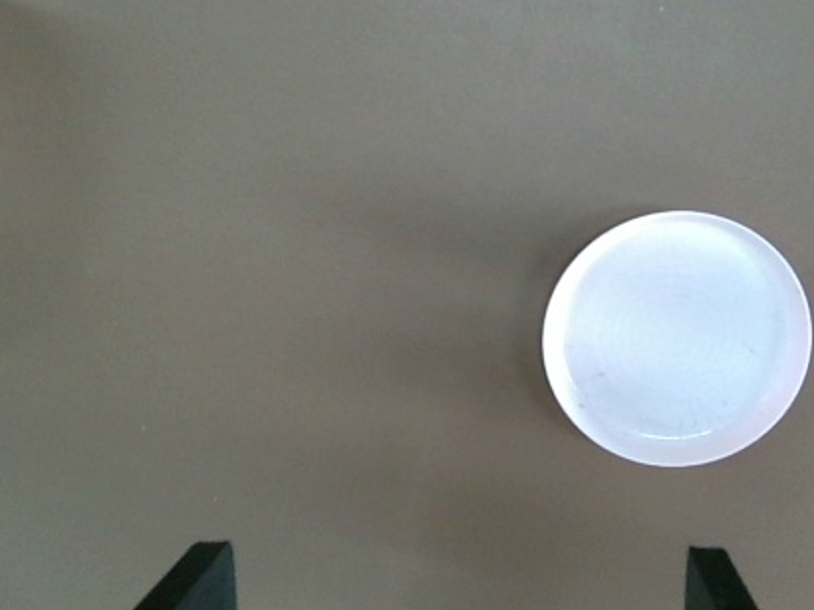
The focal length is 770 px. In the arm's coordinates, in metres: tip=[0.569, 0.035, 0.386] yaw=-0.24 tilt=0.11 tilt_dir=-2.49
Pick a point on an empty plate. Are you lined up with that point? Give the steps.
Empty plate: pixel (676, 336)
Where the gripper would land: (535, 260)
Error right in the picture ≈ 0.099 m
Error up in the picture ≈ -0.054 m
Picture right, in the arm's axes = (cos(yaw), sin(yaw)) = (cos(-0.24), sin(-0.24)) = (0.971, -0.238)
Picture up, in the arm's axes = (-sin(yaw), cos(yaw)) = (0.238, 0.971)
Move = error right * picture right + error up * picture up = 0.099 * (0.971, -0.238) + (-0.054) * (0.238, 0.971) = (0.083, -0.076) m
Goal = tip + move = (0.569, 0.035) + (0.083, -0.076) = (0.652, -0.041) m
Distance to move = sqrt(0.083^2 + (-0.076)^2) = 0.113 m
Lined up (within 0.02 m)? 0.113 >= 0.02, so no
